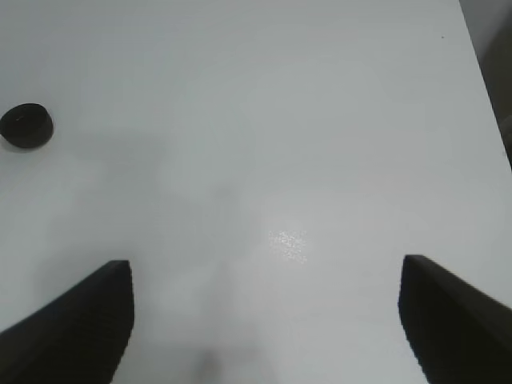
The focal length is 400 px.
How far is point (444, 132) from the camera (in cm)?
43.9
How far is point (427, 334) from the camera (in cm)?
10.3
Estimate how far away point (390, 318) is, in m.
0.341
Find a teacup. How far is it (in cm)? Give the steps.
Position in the image: (28, 127)
Edges: (26, 103), (26, 150)
Apparent span = 150 - 103 = 47 px
True span ≈ 4.9 cm
Distance = focal length · true span / apparent span = 400 · 4.9 / 47 = 41.7 cm
